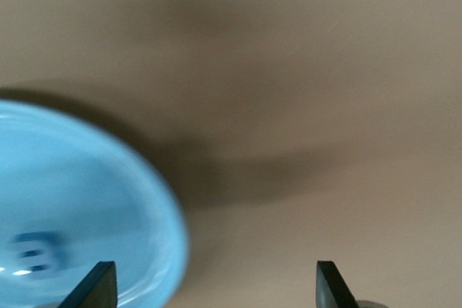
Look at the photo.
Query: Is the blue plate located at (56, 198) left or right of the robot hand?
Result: left
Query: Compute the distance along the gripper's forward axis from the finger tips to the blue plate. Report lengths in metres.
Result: 0.044
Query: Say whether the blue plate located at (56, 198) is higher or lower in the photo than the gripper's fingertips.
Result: higher
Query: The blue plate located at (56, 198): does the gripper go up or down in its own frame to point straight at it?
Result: up
